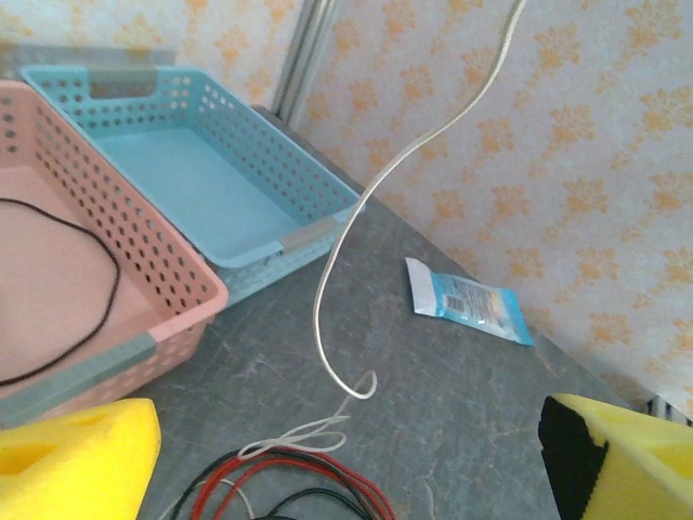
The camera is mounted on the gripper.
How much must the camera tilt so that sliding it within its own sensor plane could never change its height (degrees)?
53°
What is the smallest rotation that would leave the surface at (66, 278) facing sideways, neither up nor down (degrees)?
89°
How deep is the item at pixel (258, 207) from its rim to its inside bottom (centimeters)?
8 cm
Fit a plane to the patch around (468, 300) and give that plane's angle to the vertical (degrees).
82°
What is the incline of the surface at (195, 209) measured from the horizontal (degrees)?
1°
